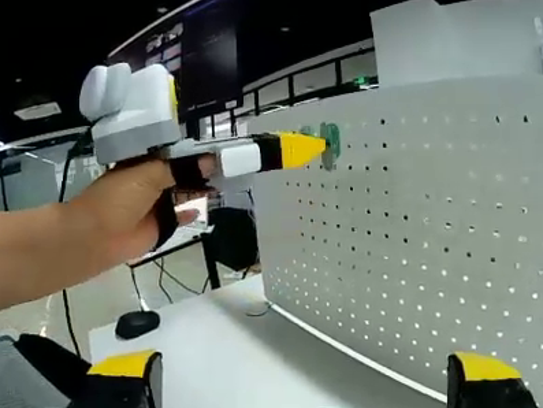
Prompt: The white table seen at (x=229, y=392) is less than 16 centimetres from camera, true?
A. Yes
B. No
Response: B

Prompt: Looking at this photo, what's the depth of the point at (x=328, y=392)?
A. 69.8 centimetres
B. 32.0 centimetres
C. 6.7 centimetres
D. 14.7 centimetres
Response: B

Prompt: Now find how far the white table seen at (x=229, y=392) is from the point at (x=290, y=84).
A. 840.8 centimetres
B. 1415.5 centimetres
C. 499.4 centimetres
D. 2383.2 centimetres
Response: C

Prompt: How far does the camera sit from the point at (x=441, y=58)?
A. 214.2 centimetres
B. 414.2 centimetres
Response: A

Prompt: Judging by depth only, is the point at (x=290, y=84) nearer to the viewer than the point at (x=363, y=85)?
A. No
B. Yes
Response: A

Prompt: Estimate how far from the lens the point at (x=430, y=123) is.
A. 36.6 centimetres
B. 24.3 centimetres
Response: B

